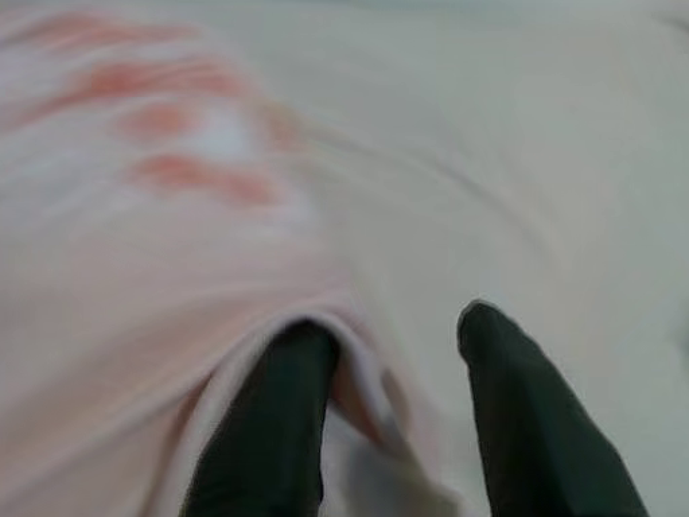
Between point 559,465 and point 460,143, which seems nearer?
point 559,465

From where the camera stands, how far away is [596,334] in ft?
1.269

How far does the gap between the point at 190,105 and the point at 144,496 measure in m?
0.156

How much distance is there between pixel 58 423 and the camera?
3.31 inches

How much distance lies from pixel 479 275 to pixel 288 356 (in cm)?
34.4

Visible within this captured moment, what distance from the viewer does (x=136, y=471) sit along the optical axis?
0.267 feet

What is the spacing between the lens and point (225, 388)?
8.9cm

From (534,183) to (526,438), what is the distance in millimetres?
483

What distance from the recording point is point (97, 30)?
0.240 meters

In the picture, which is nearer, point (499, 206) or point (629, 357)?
point (629, 357)

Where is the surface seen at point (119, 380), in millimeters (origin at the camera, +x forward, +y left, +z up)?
(90, 37, -20)

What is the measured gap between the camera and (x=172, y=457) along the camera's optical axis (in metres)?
0.082

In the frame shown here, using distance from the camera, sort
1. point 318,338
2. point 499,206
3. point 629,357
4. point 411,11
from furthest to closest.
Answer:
point 411,11, point 499,206, point 629,357, point 318,338

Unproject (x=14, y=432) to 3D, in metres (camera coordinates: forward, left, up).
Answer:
(0.082, 0.048, -0.025)

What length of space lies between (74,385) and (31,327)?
14 millimetres

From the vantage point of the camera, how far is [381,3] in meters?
0.838

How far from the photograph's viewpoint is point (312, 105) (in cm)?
53.8

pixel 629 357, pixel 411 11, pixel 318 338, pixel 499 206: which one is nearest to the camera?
pixel 318 338

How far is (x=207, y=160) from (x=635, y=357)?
333 mm

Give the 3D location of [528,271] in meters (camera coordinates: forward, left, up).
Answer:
(0.423, -0.142, -0.010)

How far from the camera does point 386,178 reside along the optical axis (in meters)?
0.473

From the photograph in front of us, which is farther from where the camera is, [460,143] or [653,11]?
[653,11]
